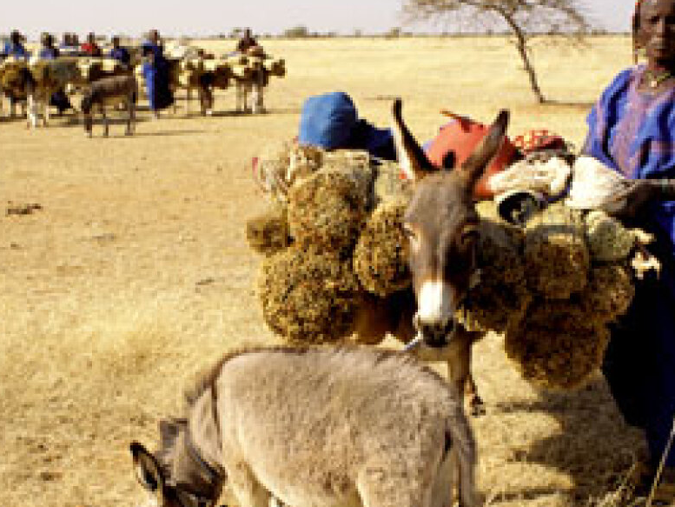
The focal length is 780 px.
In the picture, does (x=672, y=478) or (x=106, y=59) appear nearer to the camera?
(x=672, y=478)

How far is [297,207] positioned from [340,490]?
4.63 ft

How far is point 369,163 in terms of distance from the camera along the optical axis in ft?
13.3

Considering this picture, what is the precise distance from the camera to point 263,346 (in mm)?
3301

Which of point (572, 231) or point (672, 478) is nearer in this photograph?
point (572, 231)

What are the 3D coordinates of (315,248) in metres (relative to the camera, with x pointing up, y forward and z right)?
(0.02, 3.73, -0.10)

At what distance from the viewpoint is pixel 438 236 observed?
10.0ft

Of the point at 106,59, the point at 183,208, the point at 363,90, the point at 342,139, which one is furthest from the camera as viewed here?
the point at 363,90

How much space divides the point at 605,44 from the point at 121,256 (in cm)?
6258

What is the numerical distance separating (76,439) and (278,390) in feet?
7.89

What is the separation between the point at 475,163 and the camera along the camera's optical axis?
3.25 metres

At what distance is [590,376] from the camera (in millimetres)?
3733

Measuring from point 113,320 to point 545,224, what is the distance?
392cm

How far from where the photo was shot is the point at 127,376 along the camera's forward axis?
18.3 feet

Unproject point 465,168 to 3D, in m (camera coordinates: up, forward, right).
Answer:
(0.36, 3.26, 0.54)

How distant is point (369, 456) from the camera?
2.64 meters

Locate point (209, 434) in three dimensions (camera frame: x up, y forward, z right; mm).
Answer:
(-719, 3153, -507)

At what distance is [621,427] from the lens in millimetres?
5045

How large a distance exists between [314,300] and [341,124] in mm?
1130

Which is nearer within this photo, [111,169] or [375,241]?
[375,241]

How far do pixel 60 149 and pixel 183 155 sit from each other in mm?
3075

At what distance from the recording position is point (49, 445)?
474 centimetres

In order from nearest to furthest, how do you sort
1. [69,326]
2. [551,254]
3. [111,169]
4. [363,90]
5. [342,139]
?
[551,254] → [342,139] → [69,326] → [111,169] → [363,90]
